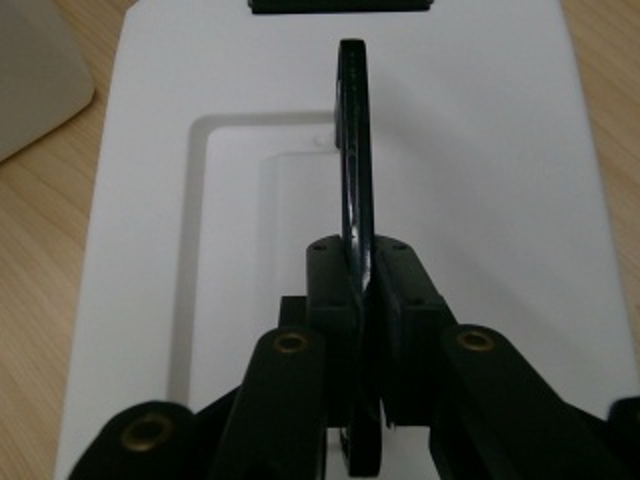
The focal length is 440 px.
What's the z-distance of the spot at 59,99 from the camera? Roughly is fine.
Around 23 centimeters.

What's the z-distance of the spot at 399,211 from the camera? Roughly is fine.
Around 17 centimeters.

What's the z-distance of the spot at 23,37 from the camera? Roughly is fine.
Around 18 centimeters.

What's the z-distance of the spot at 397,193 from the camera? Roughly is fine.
Around 18 centimeters.

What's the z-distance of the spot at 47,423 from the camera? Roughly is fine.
Around 22 centimeters.

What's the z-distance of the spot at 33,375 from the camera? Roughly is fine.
Around 22 centimeters.

